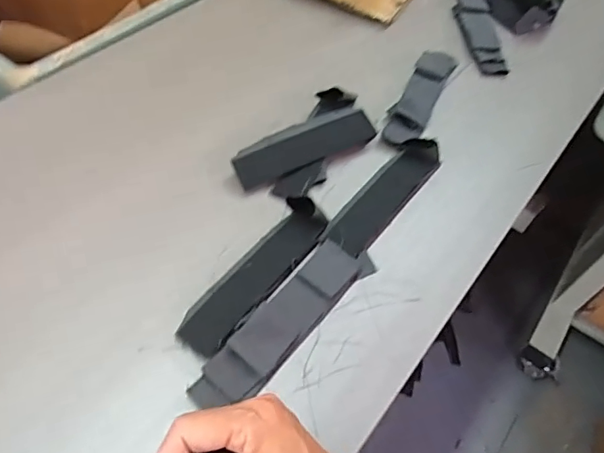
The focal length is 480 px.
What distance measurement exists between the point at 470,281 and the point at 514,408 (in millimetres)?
796

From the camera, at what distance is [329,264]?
492 mm

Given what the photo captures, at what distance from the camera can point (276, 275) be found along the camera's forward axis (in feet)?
1.587

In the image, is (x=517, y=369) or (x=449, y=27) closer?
(x=449, y=27)

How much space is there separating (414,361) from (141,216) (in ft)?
1.229

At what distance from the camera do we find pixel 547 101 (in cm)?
67.5

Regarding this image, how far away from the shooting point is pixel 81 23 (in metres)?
1.185

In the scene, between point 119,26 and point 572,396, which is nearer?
point 119,26

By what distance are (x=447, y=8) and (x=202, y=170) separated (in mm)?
503

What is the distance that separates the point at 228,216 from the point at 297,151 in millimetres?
143

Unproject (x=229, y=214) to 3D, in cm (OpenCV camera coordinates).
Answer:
(-9.8, -1.7, 65.0)

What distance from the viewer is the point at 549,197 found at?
54.41 inches

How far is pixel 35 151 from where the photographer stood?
22.11 inches

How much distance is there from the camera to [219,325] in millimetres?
458

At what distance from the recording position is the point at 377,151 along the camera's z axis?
614 millimetres

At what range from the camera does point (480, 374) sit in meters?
1.165

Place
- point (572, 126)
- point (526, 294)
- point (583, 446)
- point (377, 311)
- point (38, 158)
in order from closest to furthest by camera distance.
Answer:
point (377, 311) < point (38, 158) < point (572, 126) < point (583, 446) < point (526, 294)

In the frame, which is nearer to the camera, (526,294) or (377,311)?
(377,311)

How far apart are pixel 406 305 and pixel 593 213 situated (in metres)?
1.117

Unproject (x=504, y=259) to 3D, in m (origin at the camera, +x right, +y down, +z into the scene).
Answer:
(0.523, 0.083, 1.258)

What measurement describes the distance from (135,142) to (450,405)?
36.30 inches

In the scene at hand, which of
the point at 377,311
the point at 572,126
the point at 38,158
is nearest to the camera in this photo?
the point at 377,311

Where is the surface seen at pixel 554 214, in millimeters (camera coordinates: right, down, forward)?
(722, -34, 1388)
